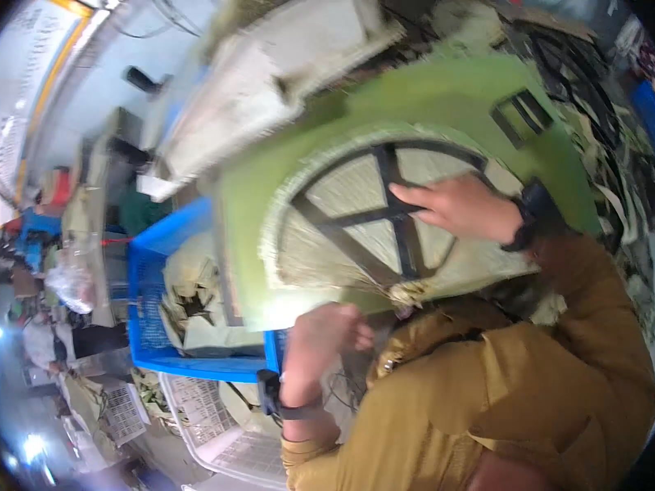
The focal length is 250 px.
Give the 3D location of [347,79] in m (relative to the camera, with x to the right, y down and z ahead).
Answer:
(0.041, -0.328, 0.417)

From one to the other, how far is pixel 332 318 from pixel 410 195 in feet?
0.585

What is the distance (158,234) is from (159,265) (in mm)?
170

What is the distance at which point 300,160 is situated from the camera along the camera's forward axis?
0.417 m

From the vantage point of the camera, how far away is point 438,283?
32.8 cm

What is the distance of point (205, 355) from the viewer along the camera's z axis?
87.1cm

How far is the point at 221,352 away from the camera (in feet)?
2.791

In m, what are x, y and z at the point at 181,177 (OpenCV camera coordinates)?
(-0.267, -0.123, 0.392)

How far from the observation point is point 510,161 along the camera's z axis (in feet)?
1.023

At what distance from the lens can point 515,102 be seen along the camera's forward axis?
0.290m

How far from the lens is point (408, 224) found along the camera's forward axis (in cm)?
34.5

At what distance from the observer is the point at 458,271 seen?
0.320 meters

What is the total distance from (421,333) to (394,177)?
257 millimetres

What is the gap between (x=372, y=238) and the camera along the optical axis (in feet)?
1.185

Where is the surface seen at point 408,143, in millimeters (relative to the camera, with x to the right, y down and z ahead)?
(129, -161, 361)
